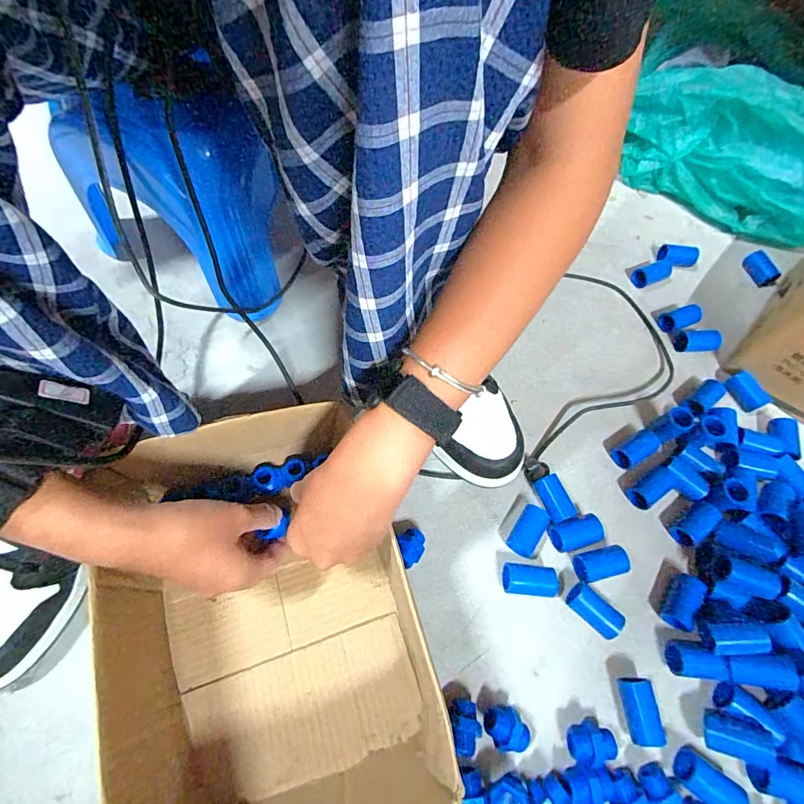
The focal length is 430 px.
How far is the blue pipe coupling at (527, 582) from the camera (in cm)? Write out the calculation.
Edge pixels: (501, 577), (560, 584)
True size ≈ 5.5 cm
Size in pixels = √((560 − 501)² + (584 − 577)²) = 59 px
Depth = focal length × true size / size in pixels = 430 × 5.5 / 59 = 40.1 cm
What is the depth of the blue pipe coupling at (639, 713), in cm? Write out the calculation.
Edge pixels: (631, 678), (651, 748)
True size ≈ 6.1 cm
Size in pixels = √((651 − 631)² + (748 − 678)²) = 73 px
Depth = focal length × true size / size in pixels = 430 × 6.1 / 73 = 35.9 cm
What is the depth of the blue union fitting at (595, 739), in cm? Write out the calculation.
Edge pixels: (566, 743), (616, 743)
True size ≈ 4.0 cm
Size in pixels = 616 − 566 = 50 px
Depth = focal length × true size / size in pixels = 430 × 4.0 / 50 = 34.4 cm
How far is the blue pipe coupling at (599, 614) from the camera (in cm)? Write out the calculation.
Edge pixels: (571, 588), (621, 632)
True size ≈ 6.1 cm
Size in pixels = √((621 − 571)² + (632 − 588)²) = 67 px
Depth = focal length × true size / size in pixels = 430 × 6.1 / 67 = 39.1 cm
